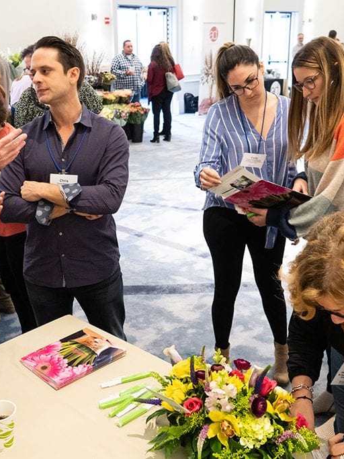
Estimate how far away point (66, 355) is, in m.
1.564
